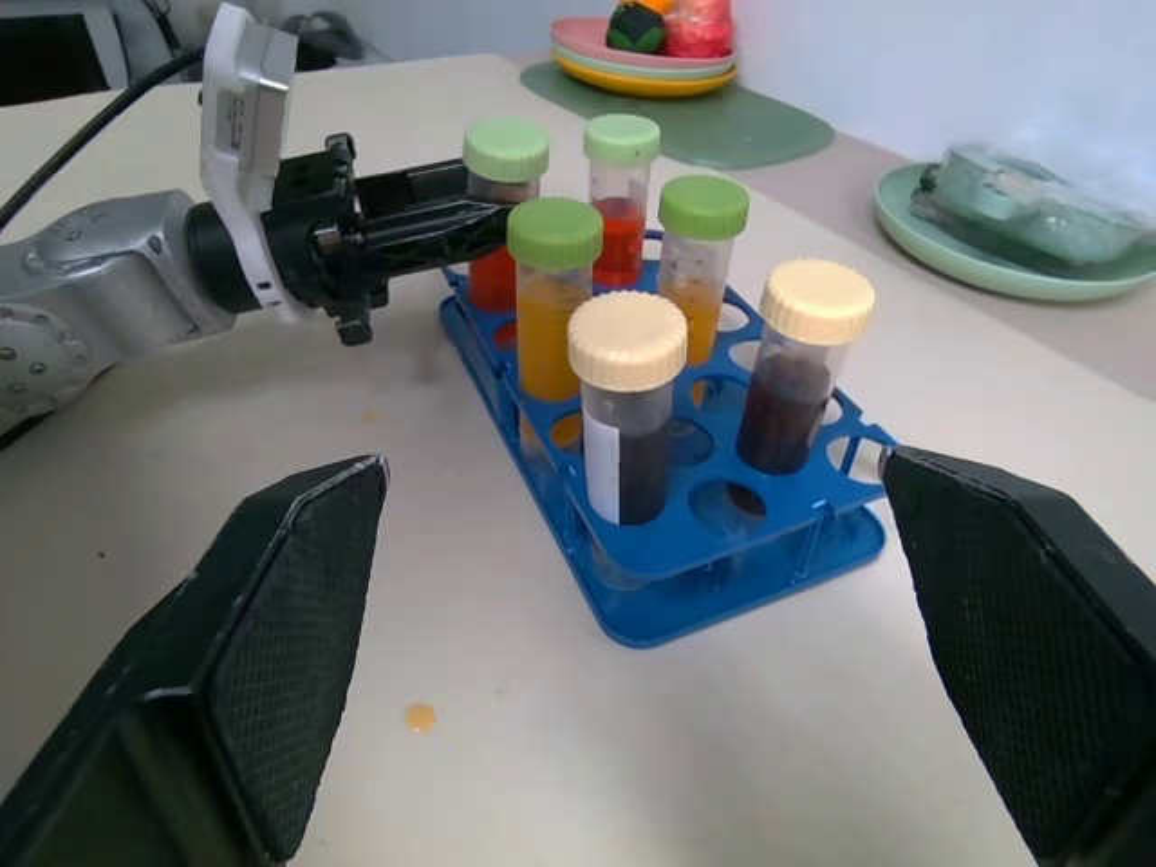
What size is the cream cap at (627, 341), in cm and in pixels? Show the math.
True size ≈ 3.2 cm
Edges: (569, 341), (687, 341)
Apparent size = 687 - 569 = 118 px
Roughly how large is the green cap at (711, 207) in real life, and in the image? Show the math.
True size ≈ 3.3 cm
Edges: (660, 207), (748, 207)
Apparent size = 748 - 660 = 88 px
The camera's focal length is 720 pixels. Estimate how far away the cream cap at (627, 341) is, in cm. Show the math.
Distance = focal length · true size / apparent size = 720 · 3.2 / 118 = 19.5 cm
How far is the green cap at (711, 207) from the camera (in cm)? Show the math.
Distance = focal length · true size / apparent size = 720 · 3.3 / 88 = 27.0 cm
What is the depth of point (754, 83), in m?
0.77
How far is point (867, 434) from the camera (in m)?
0.28
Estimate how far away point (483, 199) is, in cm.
29.1
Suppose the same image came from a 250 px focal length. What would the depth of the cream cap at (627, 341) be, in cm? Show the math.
Distance = focal length · true size / apparent size = 250 · 3.2 / 118 = 6.8 cm
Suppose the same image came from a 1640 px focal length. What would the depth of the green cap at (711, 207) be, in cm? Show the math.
Distance = focal length · true size / apparent size = 1640 · 3.3 / 88 = 61.5 cm
